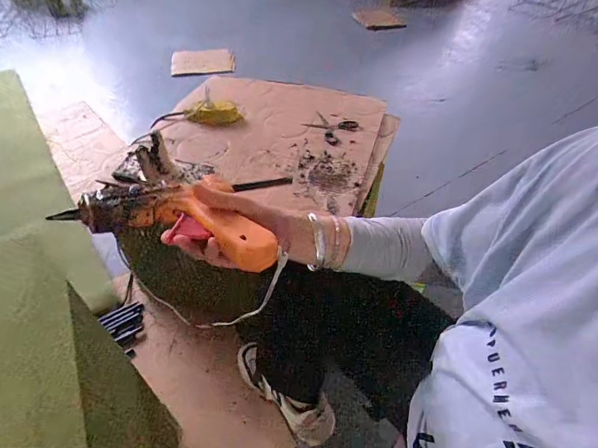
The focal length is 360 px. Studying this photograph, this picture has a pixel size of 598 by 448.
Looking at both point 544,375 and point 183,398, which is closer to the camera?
point 544,375

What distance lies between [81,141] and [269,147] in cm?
95.3

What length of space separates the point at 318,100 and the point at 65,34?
188.8 centimetres

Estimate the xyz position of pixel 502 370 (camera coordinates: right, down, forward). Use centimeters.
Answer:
(15.9, 11.4, 28.2)

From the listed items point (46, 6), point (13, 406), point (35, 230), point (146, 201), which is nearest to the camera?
point (146, 201)

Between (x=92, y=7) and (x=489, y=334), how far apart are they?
2.79 m

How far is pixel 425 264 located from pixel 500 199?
0.478 ft

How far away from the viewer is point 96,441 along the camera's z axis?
0.68 metres

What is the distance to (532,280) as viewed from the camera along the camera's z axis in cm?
26.6

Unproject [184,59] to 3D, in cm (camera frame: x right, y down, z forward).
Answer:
(-56.5, -80.8, 177.8)

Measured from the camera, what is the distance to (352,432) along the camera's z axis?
2.284ft

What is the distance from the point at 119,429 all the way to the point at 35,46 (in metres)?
2.21

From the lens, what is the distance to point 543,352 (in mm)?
250

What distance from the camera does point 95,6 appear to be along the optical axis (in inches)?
87.91

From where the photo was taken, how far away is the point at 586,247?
0.23 meters

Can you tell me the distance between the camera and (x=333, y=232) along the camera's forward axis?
42.0cm

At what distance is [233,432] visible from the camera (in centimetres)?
75.8

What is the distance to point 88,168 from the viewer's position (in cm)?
131.9

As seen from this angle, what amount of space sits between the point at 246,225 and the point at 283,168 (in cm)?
46.2

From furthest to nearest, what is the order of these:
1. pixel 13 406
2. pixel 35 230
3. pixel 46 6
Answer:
pixel 46 6, pixel 35 230, pixel 13 406

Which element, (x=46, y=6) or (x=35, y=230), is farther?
(x=46, y=6)

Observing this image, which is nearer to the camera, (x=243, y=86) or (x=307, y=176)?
(x=307, y=176)

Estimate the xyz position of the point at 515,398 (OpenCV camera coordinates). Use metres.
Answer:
(0.158, 0.128, 0.264)
